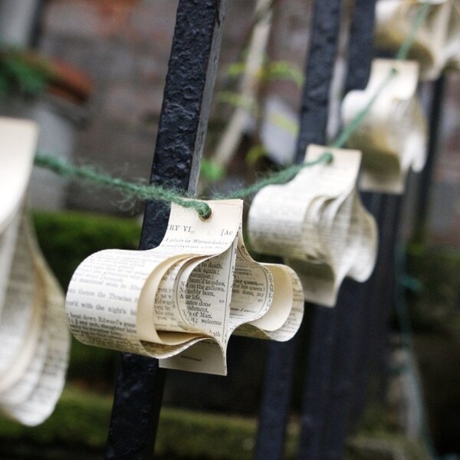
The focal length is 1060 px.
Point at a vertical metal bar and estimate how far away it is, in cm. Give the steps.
Location: (377, 297)
Endpoints: (354, 420), (394, 196)
Apparent size = √((394 − 354)² + (420 − 196)²) = 228 px
Real size ≈ 18.5 cm
Distance = focal length × real size / apparent size = 1060 × 18.5 / 228 = 86.0 cm
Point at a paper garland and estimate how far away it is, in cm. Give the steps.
Location: (183, 294)
Endpoints: (66, 303), (298, 283)
Apparent size = √((298 − 66)² + (303 − 283)²) = 233 px
Real size ≈ 9.2 cm
Distance = focal length × real size / apparent size = 1060 × 9.2 / 233 = 41.9 cm
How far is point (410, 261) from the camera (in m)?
1.05
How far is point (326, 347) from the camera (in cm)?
63.5
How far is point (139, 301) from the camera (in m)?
0.40
